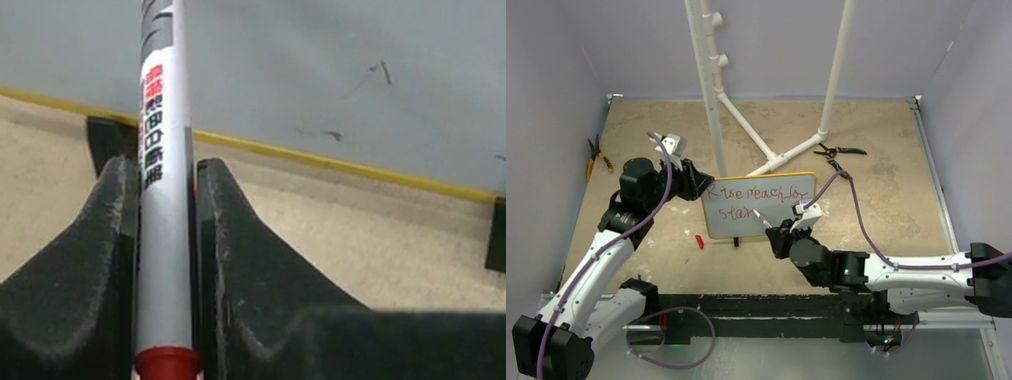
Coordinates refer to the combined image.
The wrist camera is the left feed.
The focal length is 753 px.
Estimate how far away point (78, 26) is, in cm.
26.7
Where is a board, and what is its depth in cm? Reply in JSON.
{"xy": [503, 18], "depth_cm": 18.1}
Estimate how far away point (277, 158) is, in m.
0.273
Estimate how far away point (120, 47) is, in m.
0.264
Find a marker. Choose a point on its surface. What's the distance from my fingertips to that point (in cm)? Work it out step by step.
Where the fingertips would meet: at (168, 229), depth: about 14.8 cm
Marker: at (159, 69), depth: about 15.6 cm
Forward = object depth - fingertip depth = 15.6 - 14.8 = 0.8 cm
Right of the fingertips: about -0.2 cm
Down from the fingertips: about -3.2 cm
Straight-line distance = sqrt(forward^2 + right^2 + down^2) = sqrt(0.8^2 + (-0.2)^2 + (-3.2)^2) = 3.3 cm
